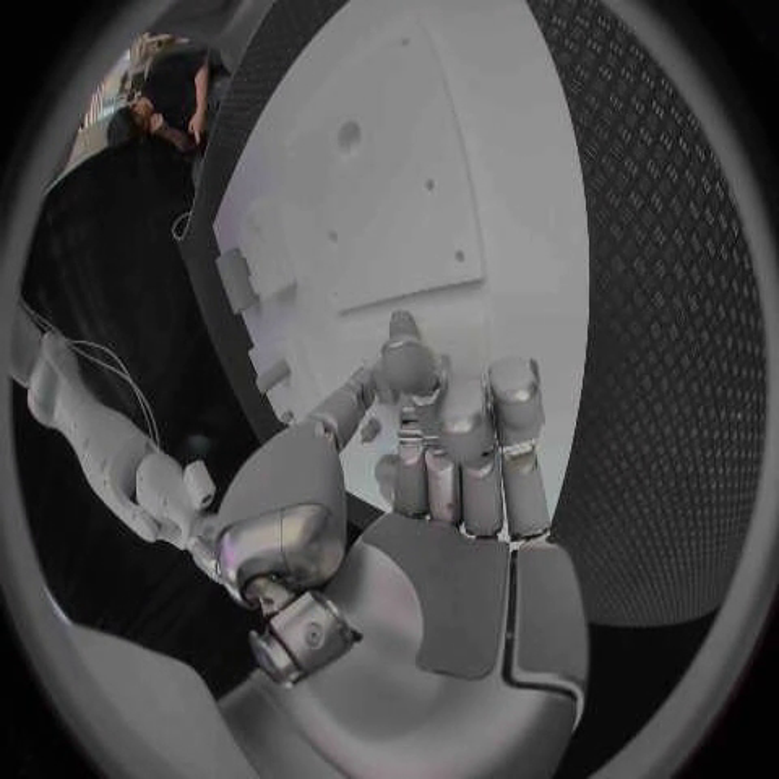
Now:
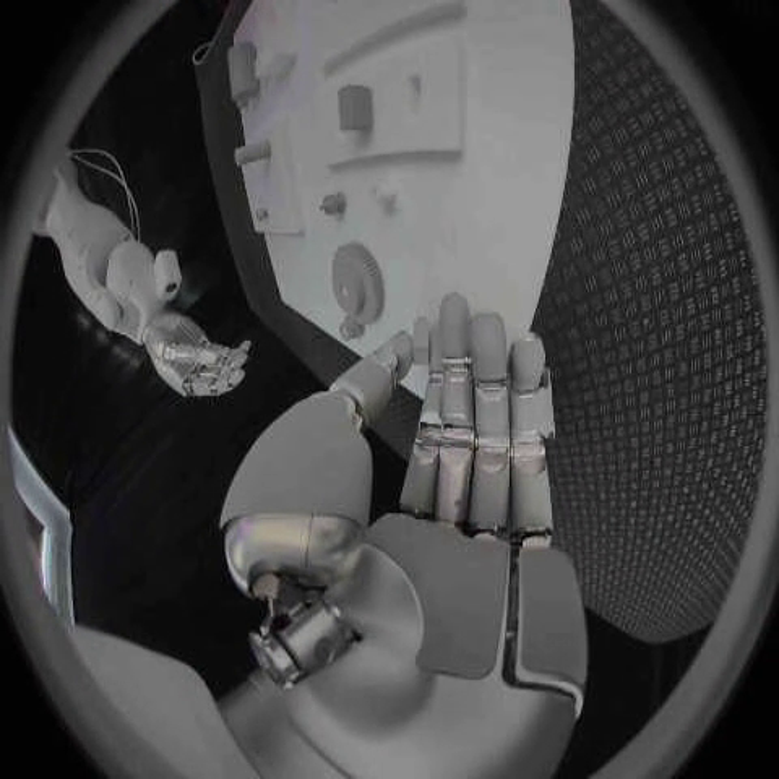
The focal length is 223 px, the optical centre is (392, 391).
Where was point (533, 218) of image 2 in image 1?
[558, 401]
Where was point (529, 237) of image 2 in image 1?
[556, 416]
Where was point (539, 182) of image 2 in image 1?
[561, 372]
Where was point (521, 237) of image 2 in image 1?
[549, 418]
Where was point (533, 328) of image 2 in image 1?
[565, 470]
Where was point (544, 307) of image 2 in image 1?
[573, 455]
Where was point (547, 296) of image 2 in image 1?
[574, 447]
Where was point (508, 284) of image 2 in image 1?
[542, 453]
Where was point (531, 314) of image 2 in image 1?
[564, 467]
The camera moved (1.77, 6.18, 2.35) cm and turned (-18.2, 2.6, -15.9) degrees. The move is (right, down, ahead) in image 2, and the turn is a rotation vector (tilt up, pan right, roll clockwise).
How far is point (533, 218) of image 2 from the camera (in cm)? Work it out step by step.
Match in image 1: (558, 401)
Lens distortion: too large to triangulate
Depth ≈ 8.1 cm
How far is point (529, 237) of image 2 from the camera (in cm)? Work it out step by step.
Match in image 1: (556, 416)
Lens distortion: too large to triangulate
Depth ≈ 8.7 cm
